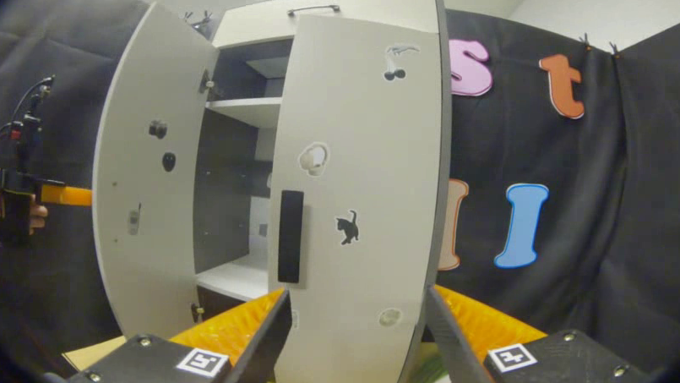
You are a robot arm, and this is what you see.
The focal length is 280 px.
* **estimated depth of point <437, 281>:** 0.817 m
* **estimated depth of point <407, 277>:** 0.434 m
* **3D dist point <407, 277> to point <437, 281>:** 0.470 m
* **camera-to-point <160, 172> distance:** 0.420 m
